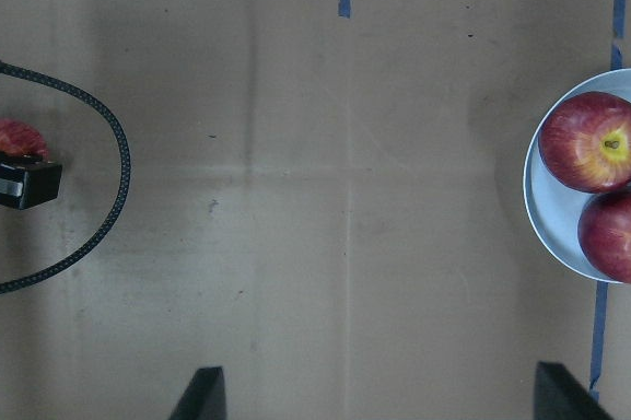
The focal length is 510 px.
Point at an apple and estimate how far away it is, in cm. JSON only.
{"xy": [595, 139], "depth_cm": 37.5}
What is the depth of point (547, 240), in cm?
44.0
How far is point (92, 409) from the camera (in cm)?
46.8
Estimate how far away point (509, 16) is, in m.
0.433
